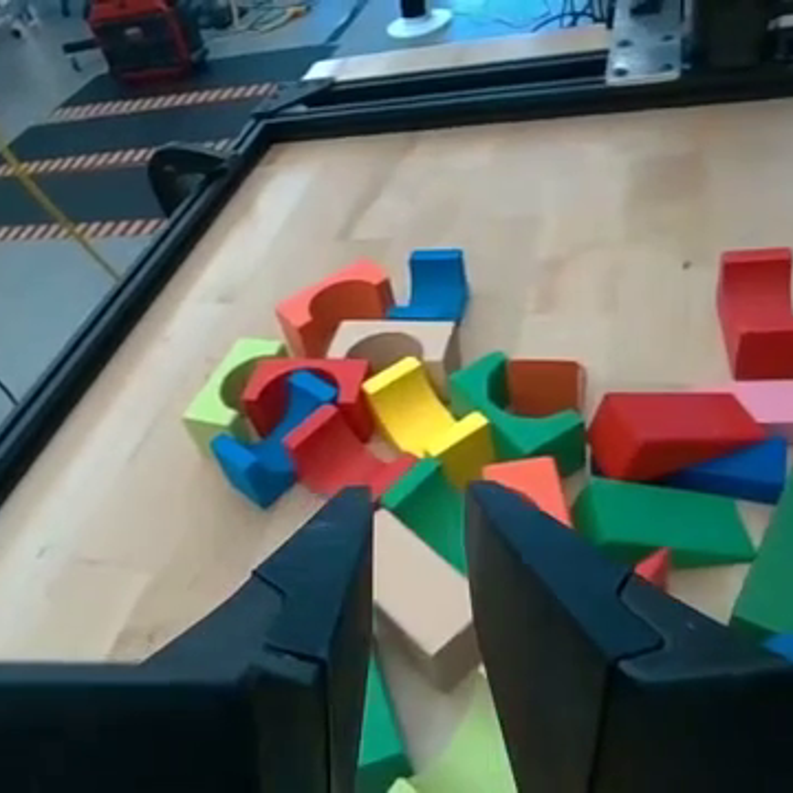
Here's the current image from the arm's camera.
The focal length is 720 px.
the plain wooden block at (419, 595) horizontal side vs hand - Right.
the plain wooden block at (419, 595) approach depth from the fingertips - 0.12 meters.
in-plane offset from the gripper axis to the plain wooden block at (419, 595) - Right: 0.01 meters, then down: 0.09 meters.
